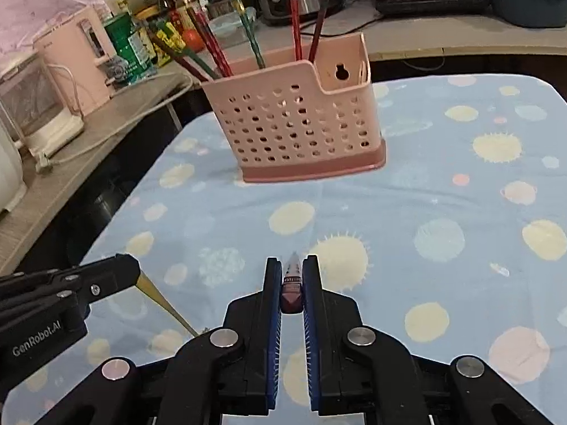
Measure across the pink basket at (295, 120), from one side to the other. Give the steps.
Actual span ~ 16.1 cm
Edges: (280, 49), (306, 179)
Span in the image = sqrt((306 - 280)**2 + (179 - 49)**2) = 133 px
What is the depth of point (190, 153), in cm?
57.9
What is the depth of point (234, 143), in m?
0.431
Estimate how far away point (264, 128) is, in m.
0.398
